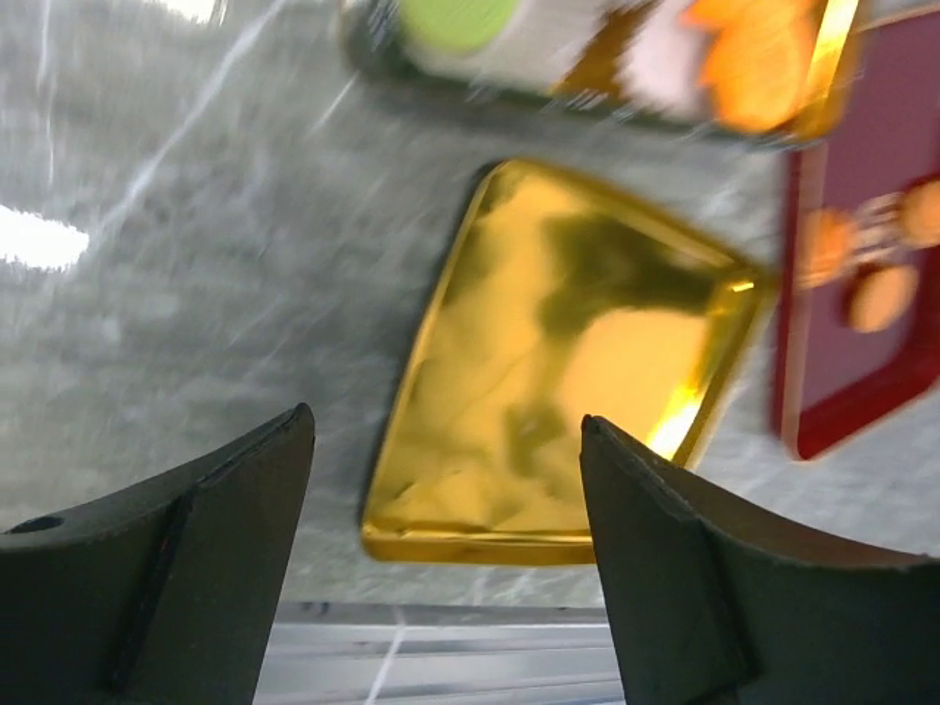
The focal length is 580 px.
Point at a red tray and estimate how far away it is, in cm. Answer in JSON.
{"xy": [843, 378], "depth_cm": 36.7}
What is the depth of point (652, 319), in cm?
27.7
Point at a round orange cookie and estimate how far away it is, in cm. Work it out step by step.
Pixel: (883, 294)
Endpoints: (870, 332), (892, 267)
Size in the image = √((892 - 870)² + (332 - 267)²) = 69 px
Actual size ≈ 4.0 cm
Distance from the camera = focal length × actual size / size in the image = 580 × 4.0 / 69 = 33.6 cm
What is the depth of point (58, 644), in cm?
6.0
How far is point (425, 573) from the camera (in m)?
0.28
